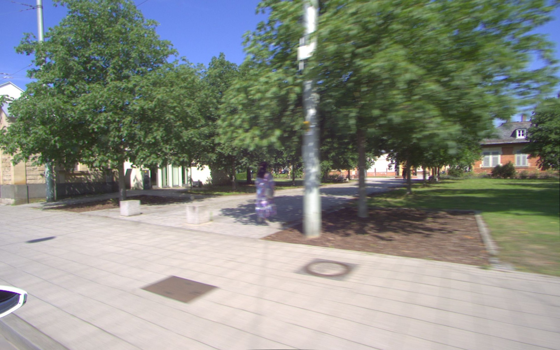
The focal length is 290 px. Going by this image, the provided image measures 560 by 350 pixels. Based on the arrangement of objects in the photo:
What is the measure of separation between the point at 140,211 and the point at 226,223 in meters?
4.79

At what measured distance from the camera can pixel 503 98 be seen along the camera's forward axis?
556cm

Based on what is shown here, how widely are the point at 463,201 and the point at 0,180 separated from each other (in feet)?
83.2

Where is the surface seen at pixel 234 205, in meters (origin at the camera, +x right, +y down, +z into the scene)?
(-1.93, 1.03, 12.14)

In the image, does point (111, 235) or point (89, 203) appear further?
point (89, 203)

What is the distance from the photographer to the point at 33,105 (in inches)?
418

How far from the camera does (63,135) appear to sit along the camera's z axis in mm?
14119

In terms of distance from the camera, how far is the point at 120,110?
12.2 meters

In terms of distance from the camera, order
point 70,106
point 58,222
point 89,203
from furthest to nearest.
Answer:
point 89,203
point 70,106
point 58,222

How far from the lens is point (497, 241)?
511 cm

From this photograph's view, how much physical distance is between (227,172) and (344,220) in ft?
65.5

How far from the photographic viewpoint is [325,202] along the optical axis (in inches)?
516

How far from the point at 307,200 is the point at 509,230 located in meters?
8.77

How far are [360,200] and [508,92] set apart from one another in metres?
8.46

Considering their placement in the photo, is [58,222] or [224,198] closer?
[58,222]

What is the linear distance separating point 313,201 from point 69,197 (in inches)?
587

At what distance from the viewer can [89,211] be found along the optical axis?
11.1m

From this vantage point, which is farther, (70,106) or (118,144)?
(118,144)

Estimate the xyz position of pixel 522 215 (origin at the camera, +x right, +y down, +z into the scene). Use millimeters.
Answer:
(6353, 900, 7503)

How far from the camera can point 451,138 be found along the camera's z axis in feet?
19.3

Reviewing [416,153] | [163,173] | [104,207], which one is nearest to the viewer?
[416,153]

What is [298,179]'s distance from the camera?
669cm

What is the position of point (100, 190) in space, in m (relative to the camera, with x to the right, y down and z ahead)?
(-12.06, 0.62, 19.23)
